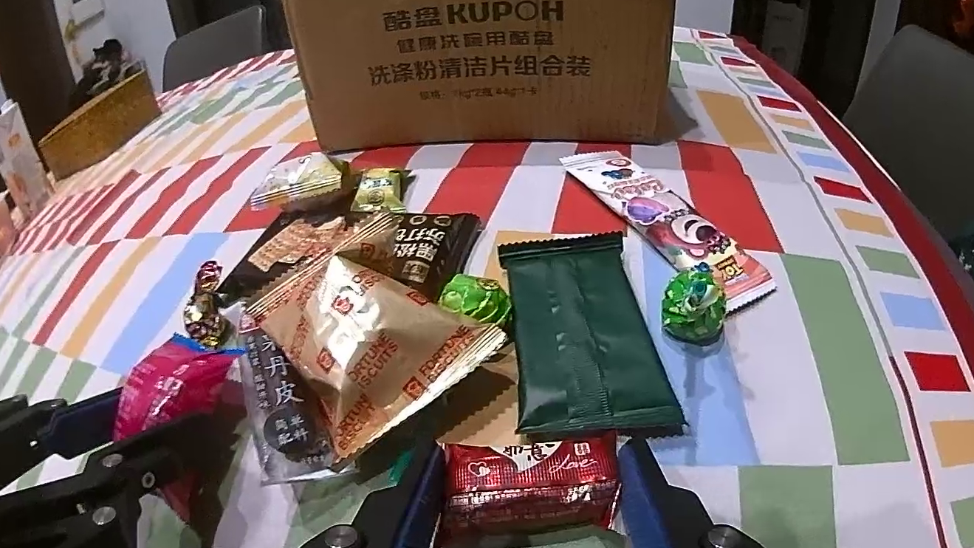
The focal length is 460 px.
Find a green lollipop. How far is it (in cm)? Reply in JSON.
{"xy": [690, 303], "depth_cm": 15.0}
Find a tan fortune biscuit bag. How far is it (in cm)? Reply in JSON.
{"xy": [369, 337], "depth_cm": 12.8}
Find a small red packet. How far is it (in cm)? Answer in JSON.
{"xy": [528, 477], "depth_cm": 11.1}
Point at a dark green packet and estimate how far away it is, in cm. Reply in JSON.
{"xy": [583, 337], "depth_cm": 15.6}
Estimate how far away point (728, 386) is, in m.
0.151
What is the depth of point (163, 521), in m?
0.116
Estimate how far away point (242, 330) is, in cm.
15.2
